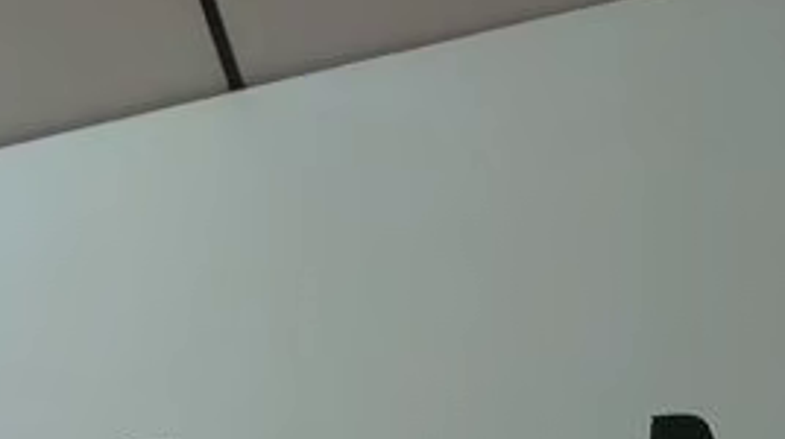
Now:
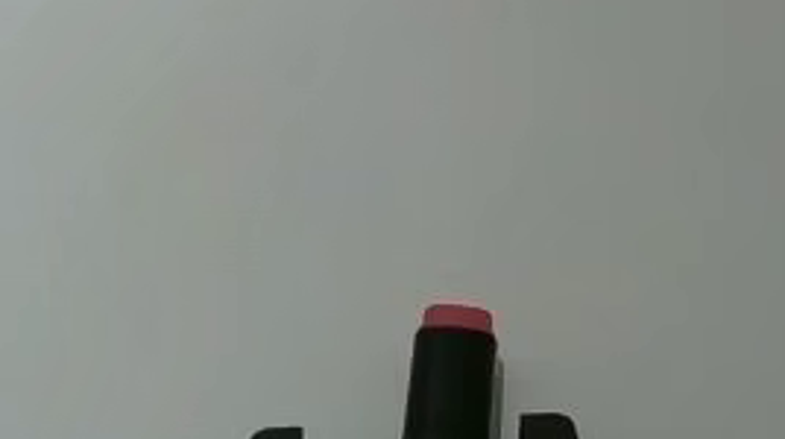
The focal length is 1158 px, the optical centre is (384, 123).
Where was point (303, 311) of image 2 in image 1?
out of view
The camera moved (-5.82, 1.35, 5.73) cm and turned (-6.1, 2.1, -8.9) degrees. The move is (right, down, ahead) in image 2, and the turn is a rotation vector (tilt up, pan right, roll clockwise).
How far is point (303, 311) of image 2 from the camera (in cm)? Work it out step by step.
Match in image 1: out of view, so can't triangulate
Depth by eye: about 20.9 cm
